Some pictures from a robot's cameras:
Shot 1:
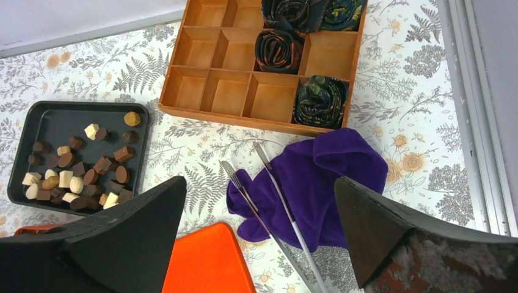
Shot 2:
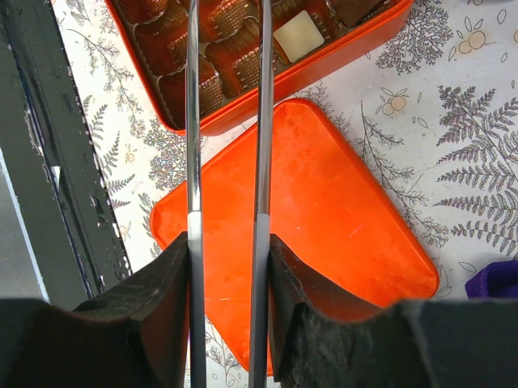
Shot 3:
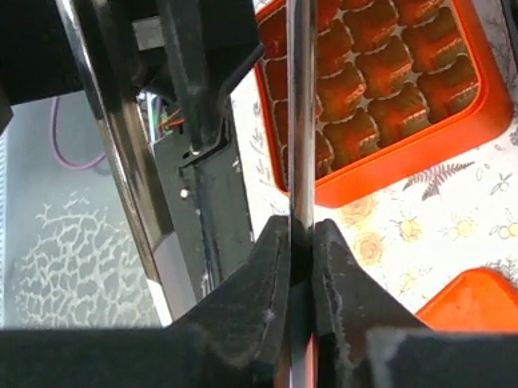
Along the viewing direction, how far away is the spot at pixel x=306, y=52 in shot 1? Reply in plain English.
Estimated at 18.1 inches.
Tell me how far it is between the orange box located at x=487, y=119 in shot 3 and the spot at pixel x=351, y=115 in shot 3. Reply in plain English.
Close to 4.3 inches.
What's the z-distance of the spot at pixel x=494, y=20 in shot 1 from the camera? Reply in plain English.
Depth: 16.3 inches.
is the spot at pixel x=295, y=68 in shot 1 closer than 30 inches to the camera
Yes
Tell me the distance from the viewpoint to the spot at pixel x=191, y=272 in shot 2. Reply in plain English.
It's 4.6 inches away.
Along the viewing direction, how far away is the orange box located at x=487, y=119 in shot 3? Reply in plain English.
Approximately 14.9 inches.
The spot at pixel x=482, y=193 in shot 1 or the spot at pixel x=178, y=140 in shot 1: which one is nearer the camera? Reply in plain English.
Looks like the spot at pixel x=482, y=193 in shot 1.
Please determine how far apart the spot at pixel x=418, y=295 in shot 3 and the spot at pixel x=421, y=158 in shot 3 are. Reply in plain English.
The distance is about 4.0 inches.
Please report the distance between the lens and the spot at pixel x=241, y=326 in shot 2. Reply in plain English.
It's roughly 12.3 inches from the lens.
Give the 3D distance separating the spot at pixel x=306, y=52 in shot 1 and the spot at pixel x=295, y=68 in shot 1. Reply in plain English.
The distance is about 1.9 inches.
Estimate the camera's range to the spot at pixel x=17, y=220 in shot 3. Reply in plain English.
Close to 33.9 inches.
